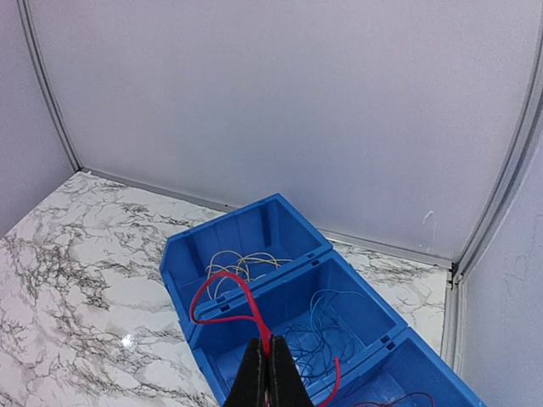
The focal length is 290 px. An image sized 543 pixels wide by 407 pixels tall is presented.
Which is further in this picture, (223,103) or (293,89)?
(223,103)

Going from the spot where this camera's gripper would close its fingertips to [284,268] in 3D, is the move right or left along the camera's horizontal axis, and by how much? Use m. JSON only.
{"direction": "right", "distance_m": 0.026}

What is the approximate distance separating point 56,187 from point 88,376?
763 millimetres

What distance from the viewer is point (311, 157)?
20.12 inches

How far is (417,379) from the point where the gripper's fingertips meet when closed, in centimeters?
32.5

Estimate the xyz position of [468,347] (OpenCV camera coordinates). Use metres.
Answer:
(0.341, 0.243, 0.363)

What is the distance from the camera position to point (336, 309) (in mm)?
432

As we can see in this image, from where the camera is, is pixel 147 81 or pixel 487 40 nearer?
pixel 487 40

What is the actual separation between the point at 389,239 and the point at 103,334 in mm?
566

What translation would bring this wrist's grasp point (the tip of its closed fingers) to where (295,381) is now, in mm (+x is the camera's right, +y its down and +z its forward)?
(7, -5, -28)

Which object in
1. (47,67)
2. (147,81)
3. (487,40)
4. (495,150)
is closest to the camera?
(487,40)

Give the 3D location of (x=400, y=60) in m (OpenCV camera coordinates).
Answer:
(0.190, -0.195, 0.344)

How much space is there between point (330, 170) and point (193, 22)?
1.178 feet

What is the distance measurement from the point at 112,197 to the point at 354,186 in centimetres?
62.7

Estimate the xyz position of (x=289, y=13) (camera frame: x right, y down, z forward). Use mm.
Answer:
(37, -275, 367)

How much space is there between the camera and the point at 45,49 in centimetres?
63.4

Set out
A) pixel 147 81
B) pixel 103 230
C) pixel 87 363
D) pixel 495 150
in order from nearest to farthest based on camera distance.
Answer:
pixel 495 150
pixel 87 363
pixel 147 81
pixel 103 230

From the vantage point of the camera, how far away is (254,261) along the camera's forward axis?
1.721 ft

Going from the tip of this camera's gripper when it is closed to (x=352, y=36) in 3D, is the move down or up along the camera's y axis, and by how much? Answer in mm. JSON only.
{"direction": "up", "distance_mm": 282}

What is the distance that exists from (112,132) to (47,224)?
323mm

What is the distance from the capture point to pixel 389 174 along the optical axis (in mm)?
462

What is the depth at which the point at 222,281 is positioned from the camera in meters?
0.476

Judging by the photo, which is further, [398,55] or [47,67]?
[47,67]

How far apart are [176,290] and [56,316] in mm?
288

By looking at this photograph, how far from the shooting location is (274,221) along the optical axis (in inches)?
20.57

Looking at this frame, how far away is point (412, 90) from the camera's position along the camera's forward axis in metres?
0.362

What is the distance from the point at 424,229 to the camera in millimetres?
492
